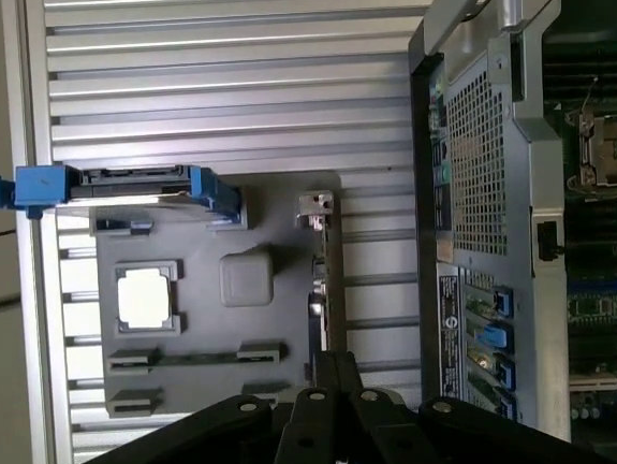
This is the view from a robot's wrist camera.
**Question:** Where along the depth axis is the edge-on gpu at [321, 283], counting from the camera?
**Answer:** Approximately 0.298 m.

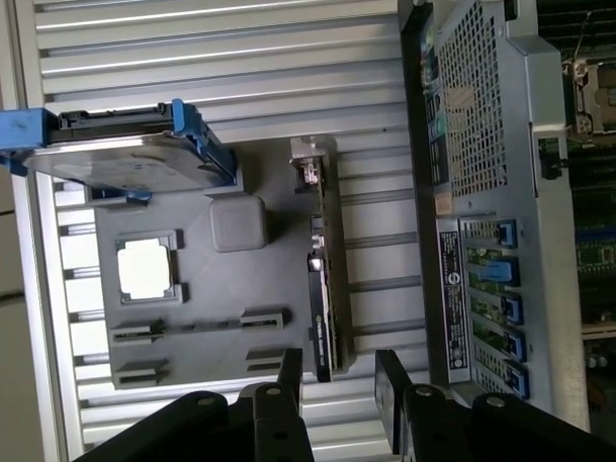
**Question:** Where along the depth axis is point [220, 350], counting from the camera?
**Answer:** Approximately 0.352 m.

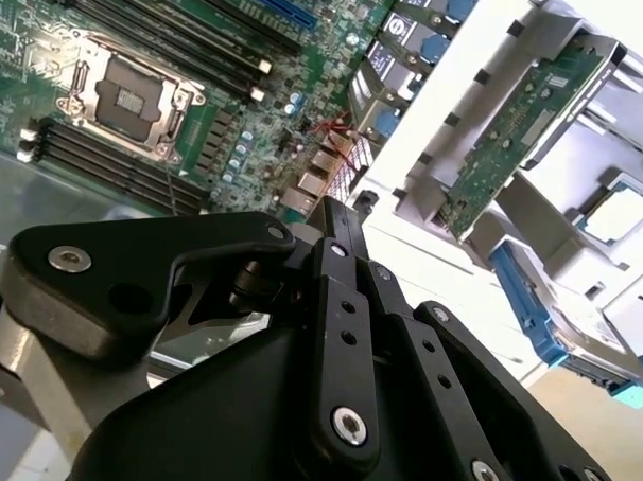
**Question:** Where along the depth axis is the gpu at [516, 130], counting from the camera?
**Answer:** Approximately 0.301 m.

